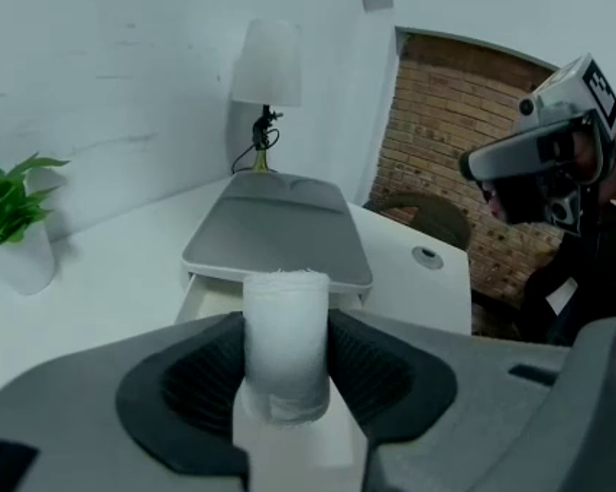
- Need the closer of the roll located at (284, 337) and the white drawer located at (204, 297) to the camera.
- The roll is in front.
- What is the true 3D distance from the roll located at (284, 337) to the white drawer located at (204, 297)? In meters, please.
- ~0.182 m
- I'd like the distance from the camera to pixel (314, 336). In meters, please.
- Its depth is about 0.094 m.
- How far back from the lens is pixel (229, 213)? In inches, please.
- It's 10.7 in away.
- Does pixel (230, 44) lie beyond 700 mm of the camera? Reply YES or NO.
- NO
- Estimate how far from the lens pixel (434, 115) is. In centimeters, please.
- 97.8 cm, roughly.
